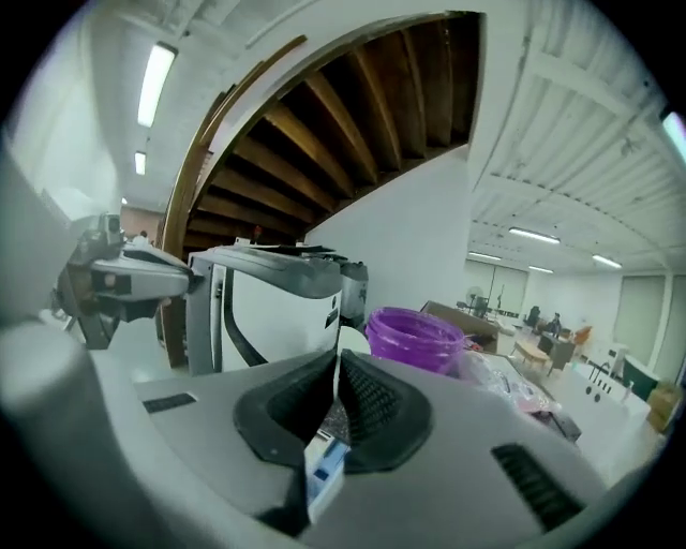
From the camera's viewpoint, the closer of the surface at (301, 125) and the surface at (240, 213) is the surface at (301, 125).
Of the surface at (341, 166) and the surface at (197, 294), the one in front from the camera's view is the surface at (197, 294).
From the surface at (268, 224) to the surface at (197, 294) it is 46.7 in.
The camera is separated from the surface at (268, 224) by 59.7 in.
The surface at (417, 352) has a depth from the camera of 7.8 in.
